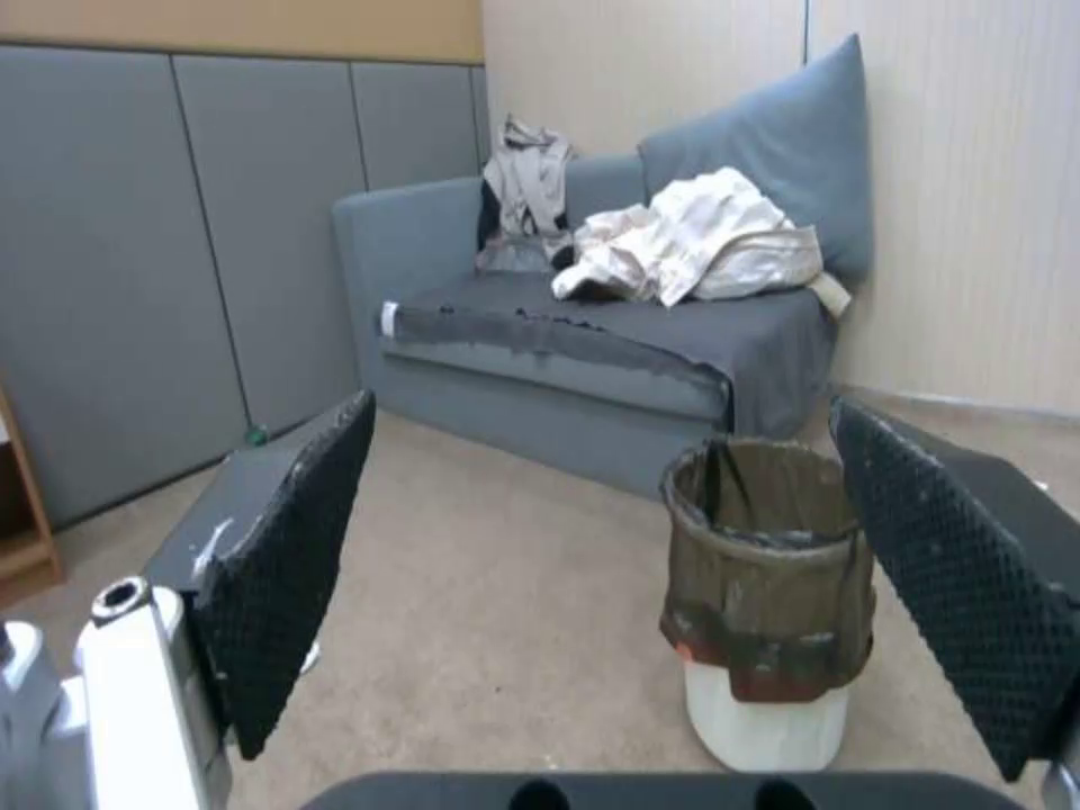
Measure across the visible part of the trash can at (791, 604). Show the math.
Physical span ≈ 22.9 cm
Opposite edges: (664, 604), (874, 604)
Span in the image = 874 - 664 = 210 px
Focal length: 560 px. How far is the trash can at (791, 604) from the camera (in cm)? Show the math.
Depth = focal length * physical span / span in the image = 560 * 22.9 / 210 = 61.1 cm
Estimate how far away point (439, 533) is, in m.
1.22
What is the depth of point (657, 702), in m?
0.77
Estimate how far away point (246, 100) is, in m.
1.69
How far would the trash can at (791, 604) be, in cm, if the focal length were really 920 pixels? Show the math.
Depth = focal length * physical span / span in the image = 920 * 22.9 / 210 = 100.3 cm
